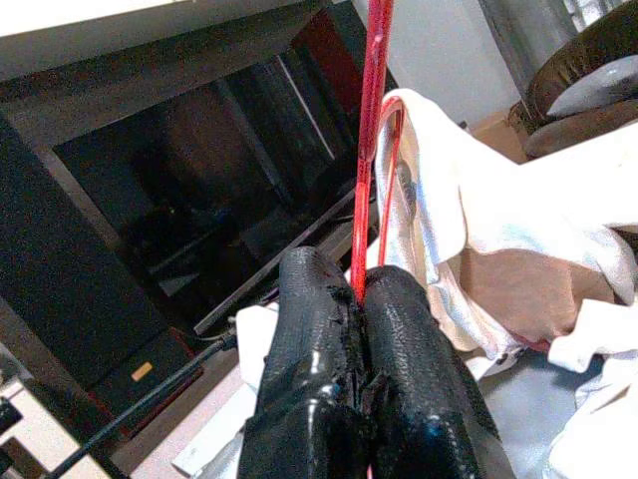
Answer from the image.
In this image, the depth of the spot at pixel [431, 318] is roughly 73mm.
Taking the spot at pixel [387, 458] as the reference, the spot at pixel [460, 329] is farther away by 243mm.
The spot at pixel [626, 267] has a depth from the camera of 263mm.
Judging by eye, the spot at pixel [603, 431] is 210mm from the camera.
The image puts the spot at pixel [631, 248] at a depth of 262mm.
